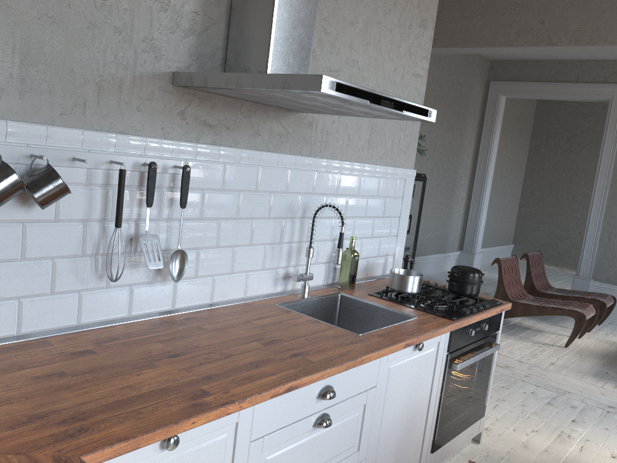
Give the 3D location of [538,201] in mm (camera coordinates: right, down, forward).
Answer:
(4332, -572, 10333)

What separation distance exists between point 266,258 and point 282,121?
63 centimetres

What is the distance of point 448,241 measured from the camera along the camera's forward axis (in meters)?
8.55

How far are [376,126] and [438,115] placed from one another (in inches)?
189

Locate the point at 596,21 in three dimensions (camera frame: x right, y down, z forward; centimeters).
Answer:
(251, -183, 475)

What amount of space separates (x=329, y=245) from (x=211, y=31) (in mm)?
1218

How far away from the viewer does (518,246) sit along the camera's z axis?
10.6 meters

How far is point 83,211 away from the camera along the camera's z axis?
1.88m

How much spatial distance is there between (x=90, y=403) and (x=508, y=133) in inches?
367

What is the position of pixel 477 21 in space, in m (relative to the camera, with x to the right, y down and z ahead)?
(1.67, -2.08, 5.46)

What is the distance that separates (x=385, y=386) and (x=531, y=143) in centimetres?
935

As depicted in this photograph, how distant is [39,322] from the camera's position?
184 centimetres

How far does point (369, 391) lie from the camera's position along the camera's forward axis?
2100mm

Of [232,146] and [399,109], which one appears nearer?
[399,109]

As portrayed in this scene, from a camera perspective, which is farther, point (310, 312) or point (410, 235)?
point (410, 235)

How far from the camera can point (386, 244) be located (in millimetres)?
3338

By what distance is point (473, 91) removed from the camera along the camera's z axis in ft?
27.1

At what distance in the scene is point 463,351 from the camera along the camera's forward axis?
8.88ft

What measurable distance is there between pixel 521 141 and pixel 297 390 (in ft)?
31.0

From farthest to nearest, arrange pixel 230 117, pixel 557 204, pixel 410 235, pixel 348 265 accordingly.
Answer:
pixel 557 204 > pixel 410 235 > pixel 348 265 > pixel 230 117

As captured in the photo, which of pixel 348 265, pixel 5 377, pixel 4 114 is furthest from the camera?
pixel 348 265

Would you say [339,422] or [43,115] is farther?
[339,422]

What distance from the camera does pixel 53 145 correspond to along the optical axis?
1.76 m
